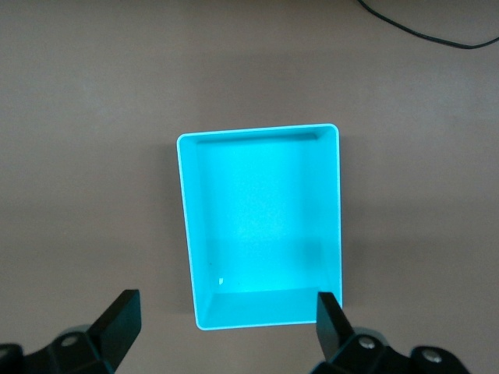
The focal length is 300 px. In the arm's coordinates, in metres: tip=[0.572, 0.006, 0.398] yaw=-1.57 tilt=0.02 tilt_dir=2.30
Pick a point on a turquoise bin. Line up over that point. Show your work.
Turquoise bin: pixel (260, 187)
Where the gripper would land: (246, 193)
Gap right in the picture ≈ 0.027 m
Gap up in the picture ≈ 0.010 m
Picture right, in the arm's axes = (cos(yaw), sin(yaw)) = (cos(-1.57), sin(-1.57)) = (0.001, -1.000)
Picture up, in the arm's axes = (-sin(yaw), cos(yaw)) = (1.000, 0.001)
Move = gap right × picture right + gap up × picture up = 0.027 × (0.001, -1.000) + 0.010 × (1.000, 0.001) = (0.010, -0.027) m
Target = tip + move = (0.572, 0.006) + (0.010, -0.027) = (0.582, -0.021) m
Distance to move = √(0.010² + (-0.027)²) = 0.029 m
Lined up to begin with (within 0.02 m)? 0.029 ≥ 0.02, so no
